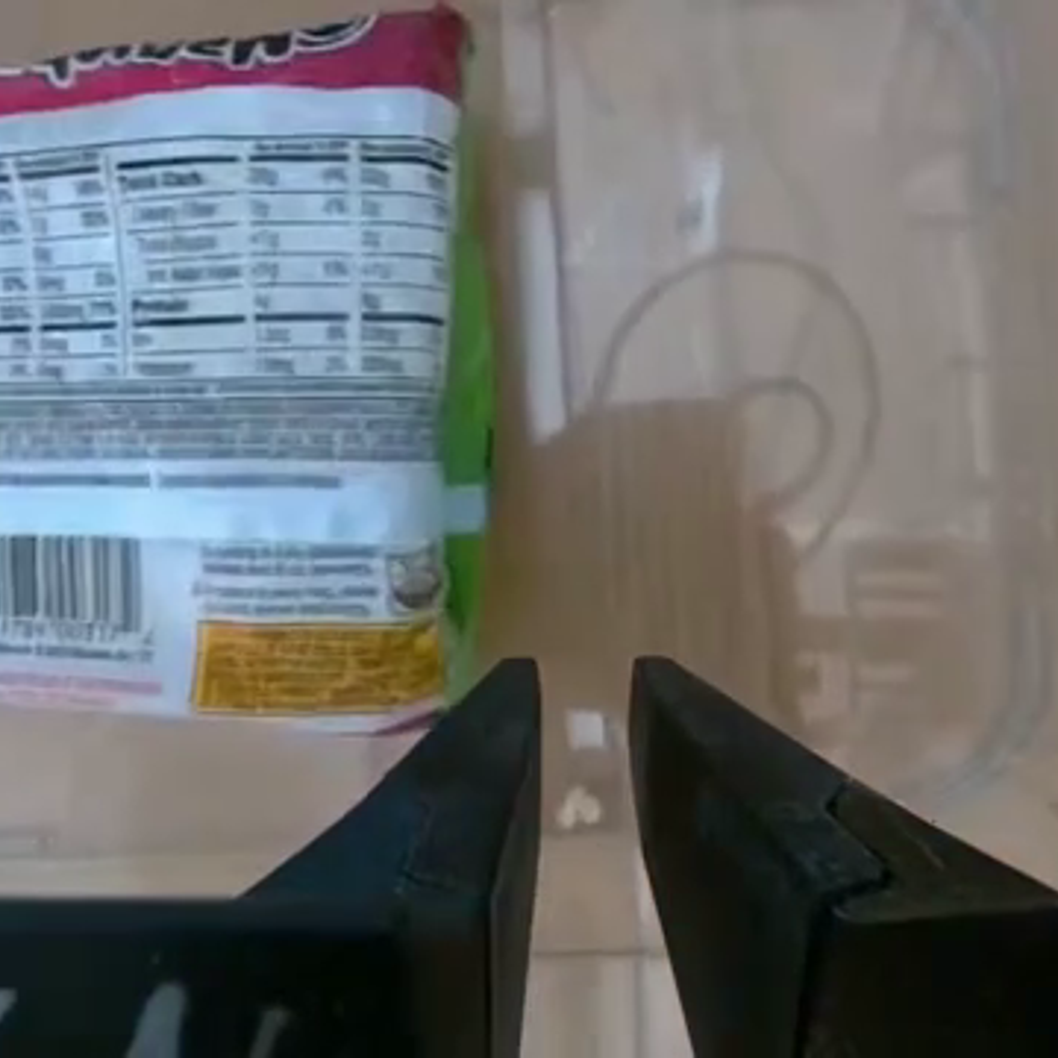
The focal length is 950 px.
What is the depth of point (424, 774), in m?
0.07
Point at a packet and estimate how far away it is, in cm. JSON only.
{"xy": [80, 398], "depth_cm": 13.7}
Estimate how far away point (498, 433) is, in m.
0.17
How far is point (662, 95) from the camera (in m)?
0.16
